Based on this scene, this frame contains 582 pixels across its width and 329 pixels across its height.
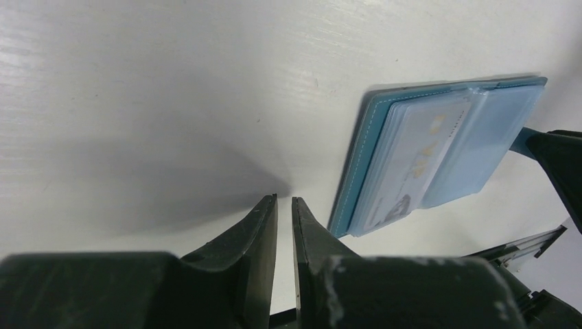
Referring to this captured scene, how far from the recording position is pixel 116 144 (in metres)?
0.102

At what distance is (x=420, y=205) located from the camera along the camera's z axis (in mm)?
218

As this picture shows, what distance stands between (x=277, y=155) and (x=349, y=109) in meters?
0.041

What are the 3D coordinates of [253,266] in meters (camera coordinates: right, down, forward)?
(-0.011, 0.025, 0.076)

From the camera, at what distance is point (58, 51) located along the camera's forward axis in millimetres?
80

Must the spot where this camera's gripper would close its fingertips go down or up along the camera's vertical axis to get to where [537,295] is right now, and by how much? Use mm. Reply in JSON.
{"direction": "down", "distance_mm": 167}

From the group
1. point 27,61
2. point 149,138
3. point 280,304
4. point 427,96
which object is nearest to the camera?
point 27,61

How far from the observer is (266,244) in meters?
0.107

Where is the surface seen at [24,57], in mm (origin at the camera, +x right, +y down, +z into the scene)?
(-72, -29, 78)

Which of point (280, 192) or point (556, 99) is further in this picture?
point (556, 99)

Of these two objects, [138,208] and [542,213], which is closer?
[138,208]

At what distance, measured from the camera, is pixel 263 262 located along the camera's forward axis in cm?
9.6

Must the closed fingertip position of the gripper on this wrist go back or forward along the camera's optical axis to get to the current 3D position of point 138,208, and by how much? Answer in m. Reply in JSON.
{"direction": "back", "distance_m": 0.028}

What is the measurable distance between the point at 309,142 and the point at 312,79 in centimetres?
3.2

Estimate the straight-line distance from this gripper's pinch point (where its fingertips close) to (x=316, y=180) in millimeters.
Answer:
23

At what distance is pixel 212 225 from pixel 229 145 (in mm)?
47

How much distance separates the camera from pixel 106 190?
0.361 ft

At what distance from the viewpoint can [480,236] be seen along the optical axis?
1.245 ft

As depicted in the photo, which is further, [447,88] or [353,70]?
[447,88]

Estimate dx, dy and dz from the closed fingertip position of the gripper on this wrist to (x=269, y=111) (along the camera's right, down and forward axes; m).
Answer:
(-0.006, -0.040, -0.027)

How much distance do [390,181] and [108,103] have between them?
0.143 meters

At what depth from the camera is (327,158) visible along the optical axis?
0.512 feet

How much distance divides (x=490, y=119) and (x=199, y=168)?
18.0cm

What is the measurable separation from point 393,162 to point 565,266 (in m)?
0.740

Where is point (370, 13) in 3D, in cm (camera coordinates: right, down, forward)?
(3.0, -6.1, 11.7)

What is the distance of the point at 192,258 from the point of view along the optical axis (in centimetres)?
7.3

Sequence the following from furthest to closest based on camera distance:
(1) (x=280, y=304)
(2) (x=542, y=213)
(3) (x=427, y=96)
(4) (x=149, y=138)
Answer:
(2) (x=542, y=213), (1) (x=280, y=304), (3) (x=427, y=96), (4) (x=149, y=138)
